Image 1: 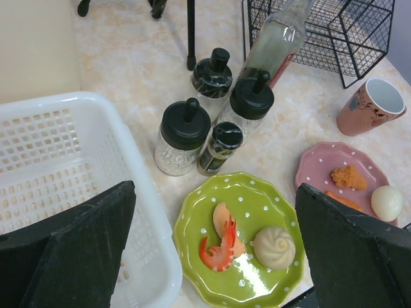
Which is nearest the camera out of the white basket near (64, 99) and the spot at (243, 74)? white basket near (64, 99)
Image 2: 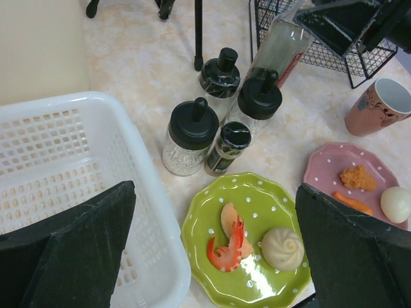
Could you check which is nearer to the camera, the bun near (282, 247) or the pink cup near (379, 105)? bun
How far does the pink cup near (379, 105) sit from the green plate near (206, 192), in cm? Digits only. 33.6
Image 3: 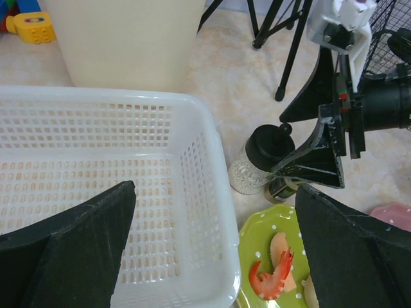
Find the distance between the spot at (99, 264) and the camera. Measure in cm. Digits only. 10.5
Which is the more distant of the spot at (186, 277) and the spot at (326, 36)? spot at (186, 277)
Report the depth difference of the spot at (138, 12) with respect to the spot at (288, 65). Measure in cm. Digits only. -20.4
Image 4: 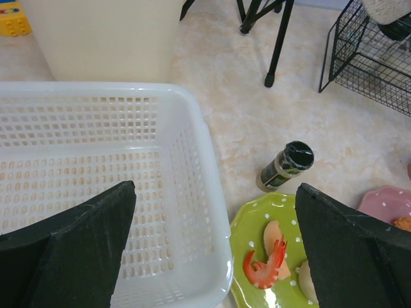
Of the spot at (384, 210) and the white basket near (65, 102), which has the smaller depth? white basket near (65, 102)
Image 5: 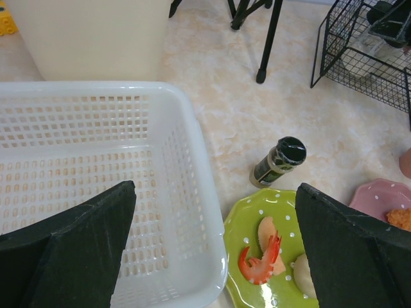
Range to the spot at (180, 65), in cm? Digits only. 52.2
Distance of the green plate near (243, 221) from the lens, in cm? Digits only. 39.8
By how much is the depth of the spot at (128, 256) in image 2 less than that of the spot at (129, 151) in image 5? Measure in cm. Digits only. 5.6
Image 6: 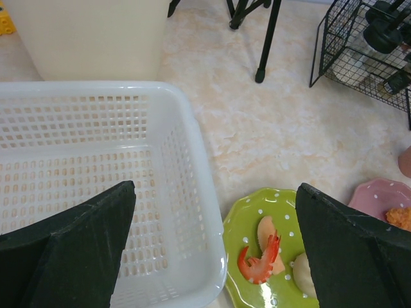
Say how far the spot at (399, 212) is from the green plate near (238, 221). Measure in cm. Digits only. 26.3
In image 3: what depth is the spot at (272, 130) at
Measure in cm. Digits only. 36.6
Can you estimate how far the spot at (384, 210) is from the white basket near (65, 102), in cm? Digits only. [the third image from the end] 51.5
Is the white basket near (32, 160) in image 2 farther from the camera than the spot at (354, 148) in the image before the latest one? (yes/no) No.
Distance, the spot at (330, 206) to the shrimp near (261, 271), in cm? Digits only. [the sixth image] 28.4
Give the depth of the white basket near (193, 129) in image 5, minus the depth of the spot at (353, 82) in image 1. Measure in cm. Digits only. -27.1
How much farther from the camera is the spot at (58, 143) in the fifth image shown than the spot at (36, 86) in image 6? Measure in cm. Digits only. 6.7
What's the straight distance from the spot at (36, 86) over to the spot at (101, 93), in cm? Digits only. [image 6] 6.8
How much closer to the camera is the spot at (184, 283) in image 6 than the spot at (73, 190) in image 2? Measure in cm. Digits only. 7.4
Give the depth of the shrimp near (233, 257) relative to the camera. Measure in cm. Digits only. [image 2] 36.3
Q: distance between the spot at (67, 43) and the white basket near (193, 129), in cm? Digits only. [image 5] 18.6
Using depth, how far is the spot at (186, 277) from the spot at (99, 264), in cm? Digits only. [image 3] 27.1
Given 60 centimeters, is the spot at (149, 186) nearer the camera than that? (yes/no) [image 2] Yes.
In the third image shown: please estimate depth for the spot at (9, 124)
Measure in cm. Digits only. 34.6
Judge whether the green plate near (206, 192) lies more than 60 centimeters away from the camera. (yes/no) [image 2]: No.
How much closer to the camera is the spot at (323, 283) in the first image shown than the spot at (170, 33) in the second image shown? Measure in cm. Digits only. 46.2
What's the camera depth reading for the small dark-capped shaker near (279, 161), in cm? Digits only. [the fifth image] 35.8
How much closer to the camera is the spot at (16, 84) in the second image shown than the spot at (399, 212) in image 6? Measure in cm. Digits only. 8.1
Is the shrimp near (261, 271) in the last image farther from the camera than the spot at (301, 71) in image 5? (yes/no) No.
